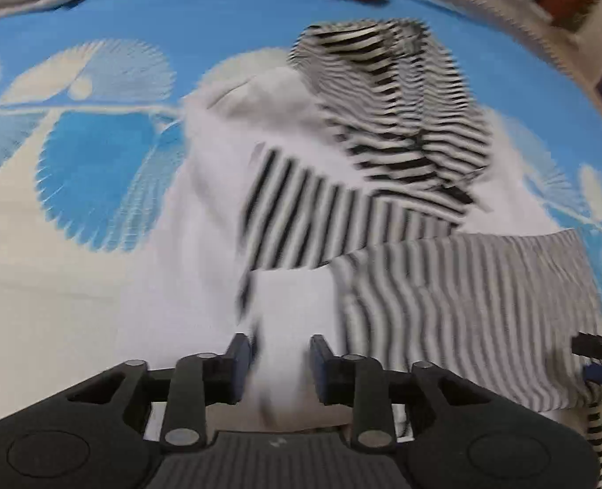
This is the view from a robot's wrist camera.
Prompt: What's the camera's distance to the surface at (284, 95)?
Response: Depth: 0.285 metres.

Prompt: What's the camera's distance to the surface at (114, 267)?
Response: Depth: 0.217 metres.

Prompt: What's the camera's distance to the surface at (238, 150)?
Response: Depth: 0.253 metres.

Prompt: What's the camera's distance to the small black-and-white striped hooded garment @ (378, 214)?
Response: Depth: 0.280 metres.

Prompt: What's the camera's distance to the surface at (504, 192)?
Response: Depth: 0.342 metres.

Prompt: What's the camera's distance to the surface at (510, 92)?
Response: Depth: 0.500 metres.

